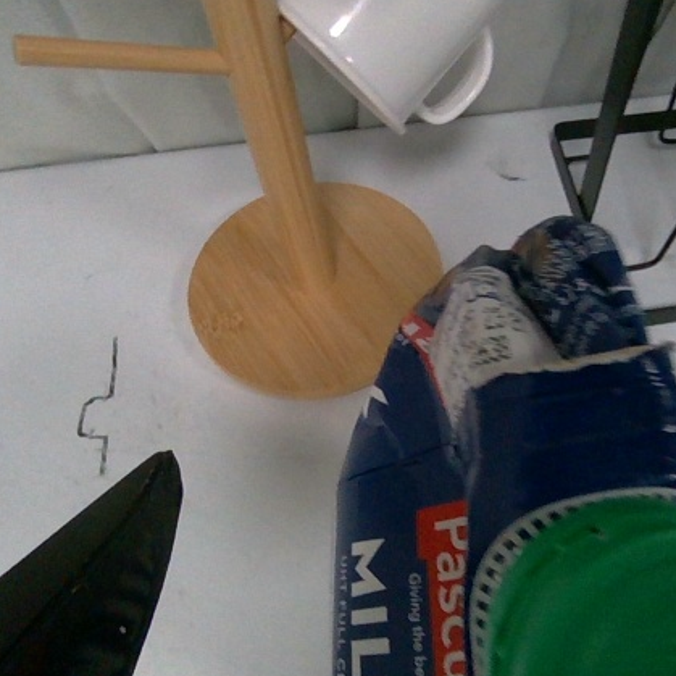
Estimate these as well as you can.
**Figure out the distance from the fingertips to the cup @ <384, 2>. No need to be exact.**
16 cm

